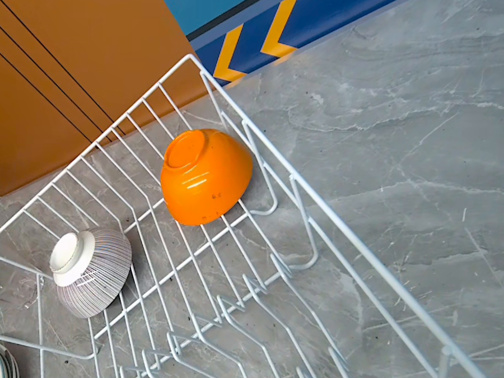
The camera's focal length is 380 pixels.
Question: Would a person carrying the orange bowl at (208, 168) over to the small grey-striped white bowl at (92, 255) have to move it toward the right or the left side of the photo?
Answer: left

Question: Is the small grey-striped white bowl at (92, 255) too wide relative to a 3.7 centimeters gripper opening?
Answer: yes

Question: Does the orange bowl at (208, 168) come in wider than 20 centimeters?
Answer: no

